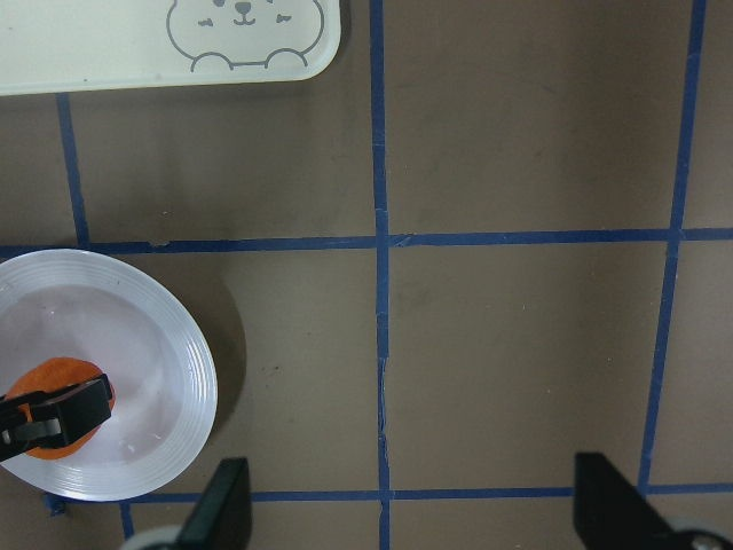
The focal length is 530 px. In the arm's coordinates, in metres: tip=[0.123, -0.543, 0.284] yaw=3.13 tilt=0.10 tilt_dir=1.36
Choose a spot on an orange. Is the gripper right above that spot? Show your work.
Orange: pixel (57, 372)
Going straight down, the gripper lands at: (391, 280)
Offset right in the picture ≈ -0.251 m
Offset up in the picture ≈ -0.057 m
Picture right, in the arm's axes = (cos(yaw), sin(yaw)) = (cos(3.13), sin(3.13)) = (-1.000, 0.012)
Picture up, in the arm's axes = (-sin(yaw), cos(yaw)) = (-0.012, -1.000)
Move = offset right × picture right + offset up × picture up = -0.251 × (-1.000, 0.012) + (-0.057) × (-0.012, -1.000) = (0.252, 0.054) m
Goal = tip + move = (0.123, -0.543) + (0.252, 0.054) = (0.375, -0.489) m
Distance to move = √(0.252² + 0.054²) = 0.258 m
Lined up (within 0.02 m)? 0.258 ≥ 0.02, so no
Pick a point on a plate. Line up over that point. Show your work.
Plate: pixel (77, 304)
Going straight down, the gripper lands at: (391, 280)
Offset right in the picture ≈ -0.256 m
Offset up in the picture ≈ -0.014 m
Picture right, in the arm's axes = (cos(yaw), sin(yaw)) = (cos(3.13), sin(3.13)) = (-1.000, 0.012)
Picture up, in the arm's axes = (-sin(yaw), cos(yaw)) = (-0.012, -1.000)
Move = offset right × picture right + offset up × picture up = -0.256 × (-1.000, 0.012) + (-0.014) × (-0.012, -1.000) = (0.256, 0.011) m
Goal = tip + move = (0.123, -0.543) + (0.256, 0.011) = (0.379, -0.532) m
Distance to move = √(0.256² + 0.011²) = 0.256 m
Lined up before moving (within 0.02 m)? 0.256 ≥ 0.02, so no
